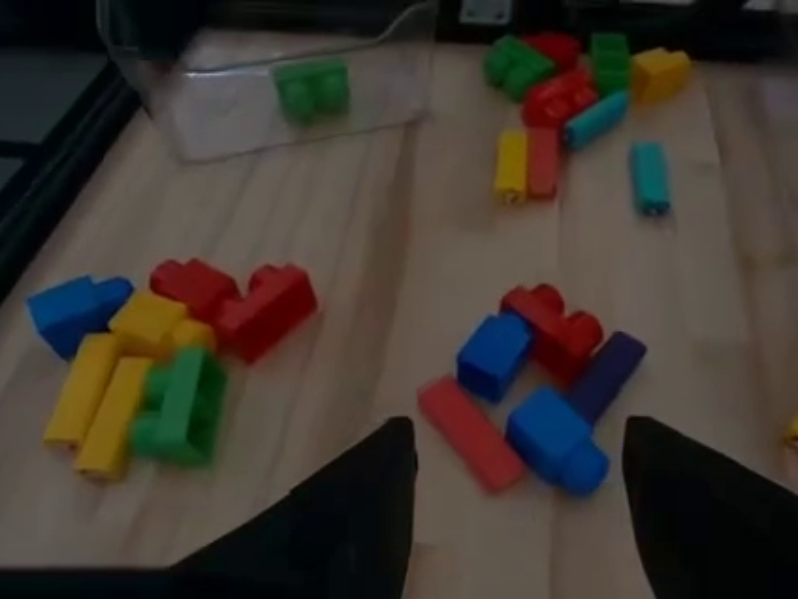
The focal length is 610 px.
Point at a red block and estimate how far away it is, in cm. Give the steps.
Position in the image: (450, 411)
Endpoints: (429, 384), (512, 484)
Apparent span = sqrt((512 - 429)^2 + (484 - 384)^2) = 130 px
Real span: about 7.9 cm
Distance from the camera = focal length * real span / apparent span = 610 * 7.9 / 130 = 37.1 cm
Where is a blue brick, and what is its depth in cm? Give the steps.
Position in the image: (492, 356)
Endpoints: (469, 391), (520, 319)
Apparent span = sqrt((520 - 469)^2 + (391 - 319)^2) = 88 px
Real span: about 5.5 cm
Distance from the camera = focal length * real span / apparent span = 610 * 5.5 / 88 = 38.1 cm
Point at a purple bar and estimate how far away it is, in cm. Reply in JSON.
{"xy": [591, 394], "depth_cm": 37.2}
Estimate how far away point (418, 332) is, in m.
0.41
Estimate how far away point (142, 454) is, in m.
0.36
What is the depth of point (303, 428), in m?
0.37
